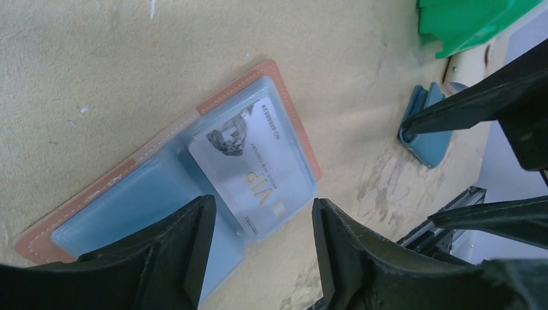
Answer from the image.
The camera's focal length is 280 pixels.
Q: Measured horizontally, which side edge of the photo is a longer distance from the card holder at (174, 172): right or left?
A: right
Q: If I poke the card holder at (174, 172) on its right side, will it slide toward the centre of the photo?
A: no
